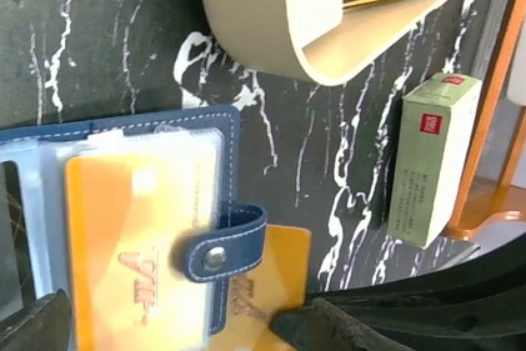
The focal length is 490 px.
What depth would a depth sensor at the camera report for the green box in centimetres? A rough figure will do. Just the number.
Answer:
31
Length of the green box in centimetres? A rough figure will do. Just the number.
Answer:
12
